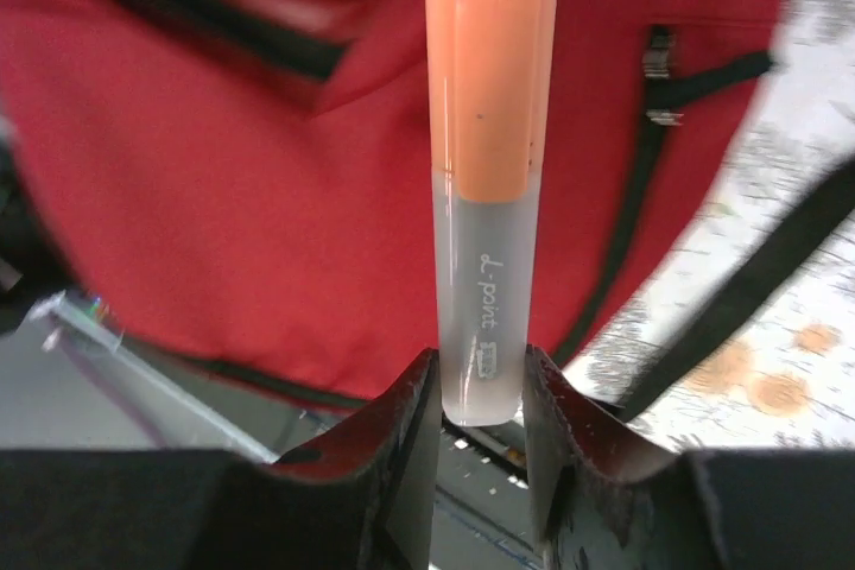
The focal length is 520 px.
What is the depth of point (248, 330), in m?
0.273
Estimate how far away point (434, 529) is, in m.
0.392
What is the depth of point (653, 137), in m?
0.183
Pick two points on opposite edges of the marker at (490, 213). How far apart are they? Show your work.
Real size ~ 2.2 cm
Edges: (435, 213), (537, 213)
Apparent size = 537 - 435 = 102 px
